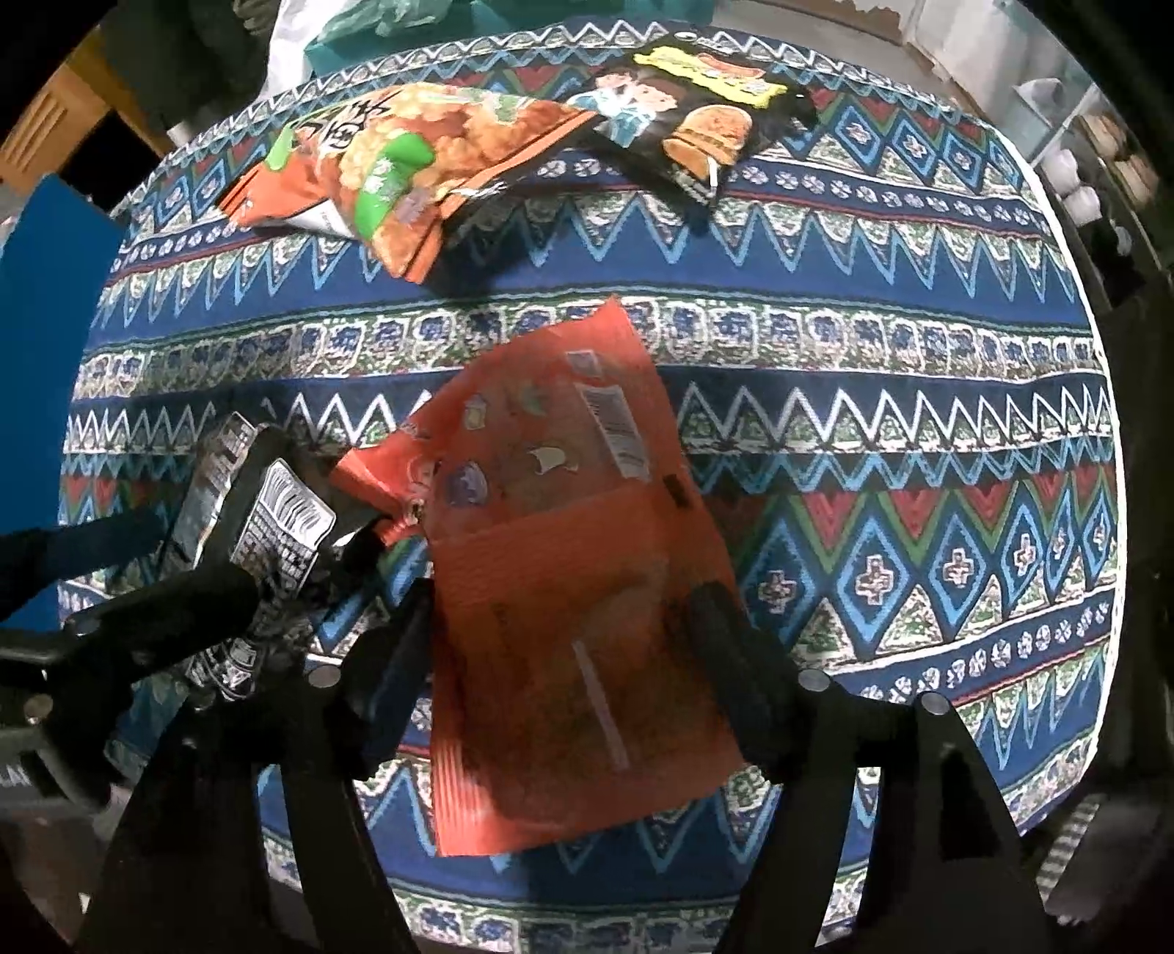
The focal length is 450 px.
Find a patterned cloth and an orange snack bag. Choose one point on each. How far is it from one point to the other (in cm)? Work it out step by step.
Patterned cloth: pixel (874, 346), depth ≈ 13.7 cm
Orange snack bag: pixel (540, 660), depth ≈ 10.1 cm
Offset in the image plane ≈ 15.3 cm
Depth offset = 13.7 − 10.1 = 3.6 cm
Distance = √(offset in the image plane² + depth offset²) = √(15.3² + 3.6²) = 15.7 cm
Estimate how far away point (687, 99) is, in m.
0.125
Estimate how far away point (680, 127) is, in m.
0.127
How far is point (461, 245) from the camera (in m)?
0.157
